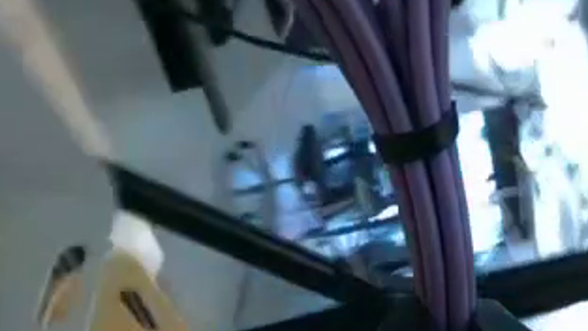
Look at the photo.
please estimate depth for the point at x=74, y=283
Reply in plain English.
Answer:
From the lens, the point at x=74, y=283 is about 13.5 in away.
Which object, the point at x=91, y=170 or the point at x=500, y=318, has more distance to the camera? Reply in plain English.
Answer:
As for the point at x=91, y=170 and the point at x=500, y=318, the farther away is the point at x=91, y=170.
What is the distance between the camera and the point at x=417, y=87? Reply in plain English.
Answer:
In this image, the depth of the point at x=417, y=87 is roughly 3.5 in.
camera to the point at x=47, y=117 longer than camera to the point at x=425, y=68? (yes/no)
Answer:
yes
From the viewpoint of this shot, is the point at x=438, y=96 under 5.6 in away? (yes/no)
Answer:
yes
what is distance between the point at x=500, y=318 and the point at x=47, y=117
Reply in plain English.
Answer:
The Euclidean distance from the point at x=500, y=318 to the point at x=47, y=117 measures 12.9 in.
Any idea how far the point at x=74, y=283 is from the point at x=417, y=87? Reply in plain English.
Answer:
The point at x=74, y=283 and the point at x=417, y=87 are 11.7 in apart.
